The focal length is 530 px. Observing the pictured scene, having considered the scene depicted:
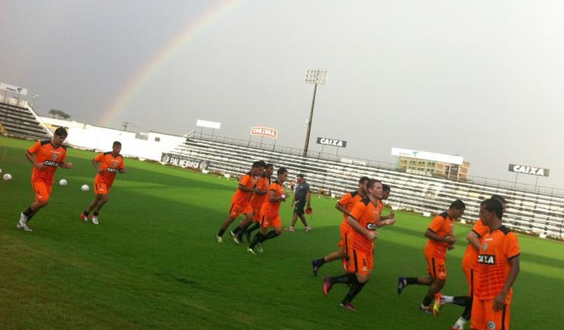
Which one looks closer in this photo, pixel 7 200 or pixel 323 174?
pixel 7 200

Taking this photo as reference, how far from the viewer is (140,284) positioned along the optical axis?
23.9 ft

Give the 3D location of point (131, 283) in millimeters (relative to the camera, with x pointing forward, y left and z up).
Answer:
(7237, 2068, -1633)

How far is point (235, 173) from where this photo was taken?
219 feet

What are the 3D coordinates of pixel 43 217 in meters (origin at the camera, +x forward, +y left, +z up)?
(12.11, 5.49, -1.20)

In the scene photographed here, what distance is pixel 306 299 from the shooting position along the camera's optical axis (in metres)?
8.47

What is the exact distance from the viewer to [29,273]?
22.5ft

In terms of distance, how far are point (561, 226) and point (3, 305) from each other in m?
53.1

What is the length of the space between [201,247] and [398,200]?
4819cm

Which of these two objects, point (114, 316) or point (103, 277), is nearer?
point (114, 316)

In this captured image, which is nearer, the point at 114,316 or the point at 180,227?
the point at 114,316

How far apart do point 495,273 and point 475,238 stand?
204 centimetres

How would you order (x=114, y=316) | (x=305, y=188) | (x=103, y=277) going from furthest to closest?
1. (x=305, y=188)
2. (x=103, y=277)
3. (x=114, y=316)

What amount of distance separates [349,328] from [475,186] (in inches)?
2129

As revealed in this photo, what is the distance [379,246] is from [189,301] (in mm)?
12902

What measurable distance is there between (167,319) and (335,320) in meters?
2.61

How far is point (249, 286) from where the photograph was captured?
857 centimetres

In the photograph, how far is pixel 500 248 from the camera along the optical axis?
5703 mm

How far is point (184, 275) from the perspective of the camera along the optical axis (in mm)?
8507

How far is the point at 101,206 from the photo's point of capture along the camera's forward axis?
12.5m

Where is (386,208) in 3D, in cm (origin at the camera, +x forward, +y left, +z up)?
(4798, -951, -399)

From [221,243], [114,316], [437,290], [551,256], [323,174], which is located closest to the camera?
[114,316]

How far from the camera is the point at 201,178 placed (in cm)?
4792
